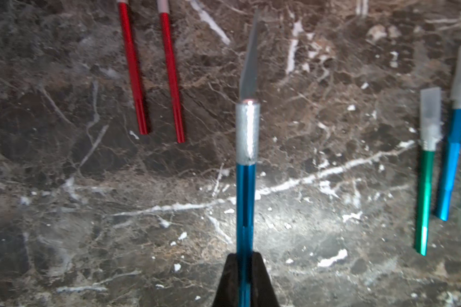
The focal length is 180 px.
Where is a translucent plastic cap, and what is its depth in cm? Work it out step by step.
Pixel: (429, 94)
Opposite edges: (430, 88), (430, 150)
Apparent size = 150 - 88 = 62 px
True size ≈ 5.0 cm
Distance from the camera = focal length · true size / apparent size = 180 · 5.0 / 62 = 14.5 cm
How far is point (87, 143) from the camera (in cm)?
16.0
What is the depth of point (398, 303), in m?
0.189
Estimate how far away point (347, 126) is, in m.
0.163
